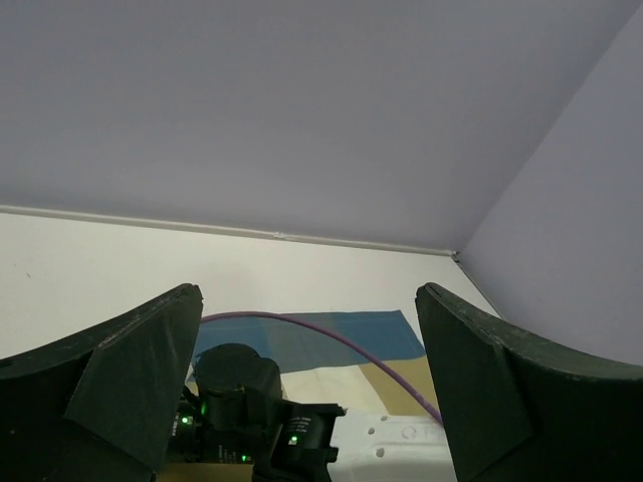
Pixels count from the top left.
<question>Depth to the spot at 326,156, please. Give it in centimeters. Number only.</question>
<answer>77.1</answer>
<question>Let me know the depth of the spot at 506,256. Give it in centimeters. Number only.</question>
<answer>99.3</answer>
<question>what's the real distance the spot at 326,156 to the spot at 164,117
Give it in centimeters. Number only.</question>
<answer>29.9</answer>
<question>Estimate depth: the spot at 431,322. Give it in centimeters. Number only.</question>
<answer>13.4</answer>
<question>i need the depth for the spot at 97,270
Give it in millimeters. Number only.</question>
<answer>591</answer>
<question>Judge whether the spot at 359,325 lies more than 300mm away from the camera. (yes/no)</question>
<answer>yes</answer>
